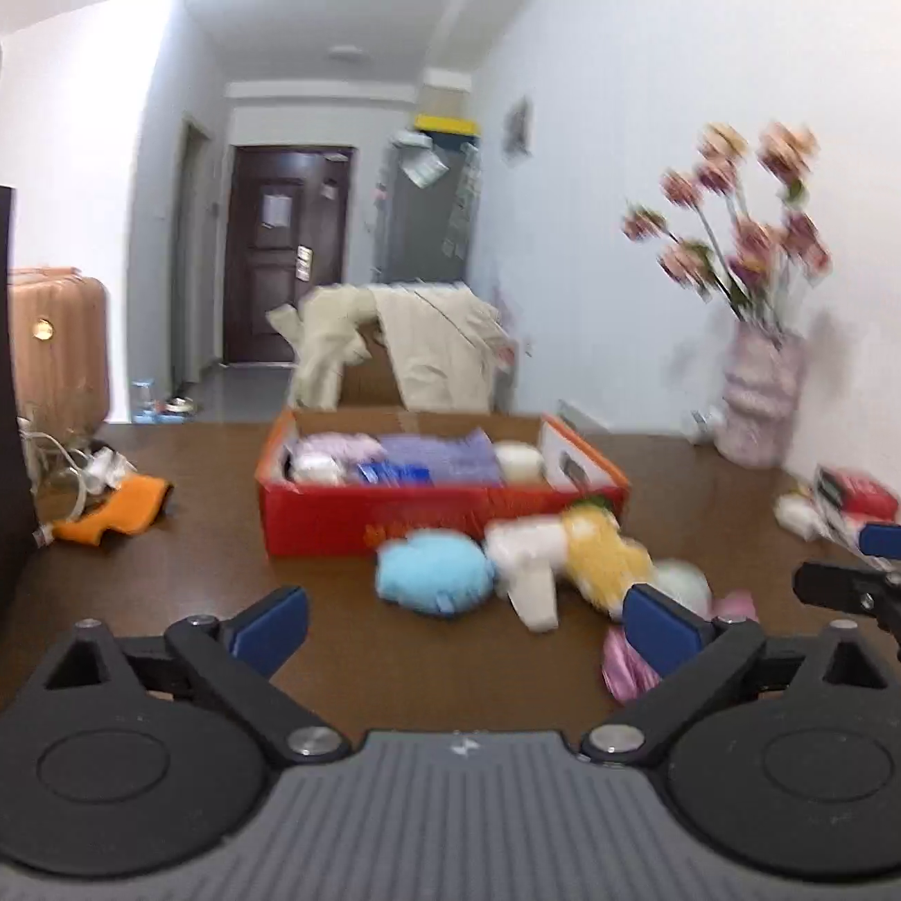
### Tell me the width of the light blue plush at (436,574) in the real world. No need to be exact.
about 8 cm

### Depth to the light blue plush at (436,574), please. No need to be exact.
about 36 cm

